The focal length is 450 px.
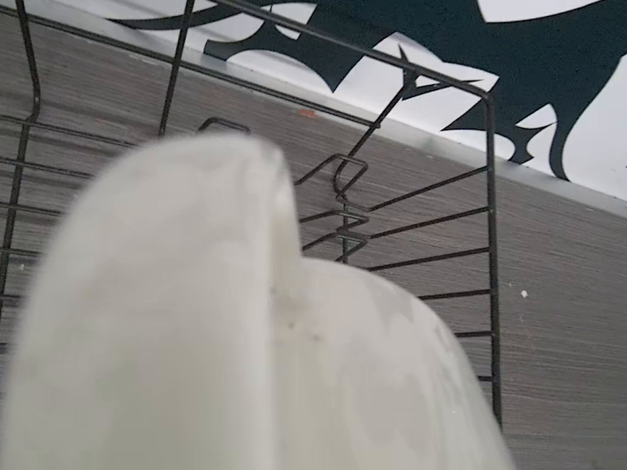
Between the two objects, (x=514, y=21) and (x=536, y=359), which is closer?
(x=514, y=21)

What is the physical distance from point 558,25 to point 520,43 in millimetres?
26

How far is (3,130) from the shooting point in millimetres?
281

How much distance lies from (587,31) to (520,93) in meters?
0.07

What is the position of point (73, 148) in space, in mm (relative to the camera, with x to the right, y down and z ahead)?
(-164, -55, 299)

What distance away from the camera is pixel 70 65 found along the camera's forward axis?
12.28 inches

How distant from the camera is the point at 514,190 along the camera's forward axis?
509 millimetres

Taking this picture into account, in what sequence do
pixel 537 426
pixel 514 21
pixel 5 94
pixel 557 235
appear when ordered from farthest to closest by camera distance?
pixel 557 235 → pixel 537 426 → pixel 514 21 → pixel 5 94

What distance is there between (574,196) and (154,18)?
0.51 meters

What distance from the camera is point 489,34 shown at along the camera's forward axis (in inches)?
14.81

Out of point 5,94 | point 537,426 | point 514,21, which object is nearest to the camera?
point 5,94

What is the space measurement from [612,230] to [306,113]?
1.346ft

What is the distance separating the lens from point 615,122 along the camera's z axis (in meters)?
0.48

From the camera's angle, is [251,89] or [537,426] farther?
[537,426]

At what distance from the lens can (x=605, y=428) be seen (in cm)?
48.7

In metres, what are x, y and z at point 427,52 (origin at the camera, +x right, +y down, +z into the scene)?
(0.091, -0.138, 0.393)

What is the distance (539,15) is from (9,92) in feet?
1.23

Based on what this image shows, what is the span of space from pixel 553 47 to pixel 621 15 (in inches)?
1.76

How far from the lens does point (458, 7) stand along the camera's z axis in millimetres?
351

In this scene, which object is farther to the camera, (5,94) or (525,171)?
(525,171)

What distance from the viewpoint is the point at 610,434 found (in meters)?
0.49

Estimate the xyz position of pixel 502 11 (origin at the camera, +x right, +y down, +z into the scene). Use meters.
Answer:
(0.135, -0.150, 0.355)

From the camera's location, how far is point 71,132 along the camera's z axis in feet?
0.98
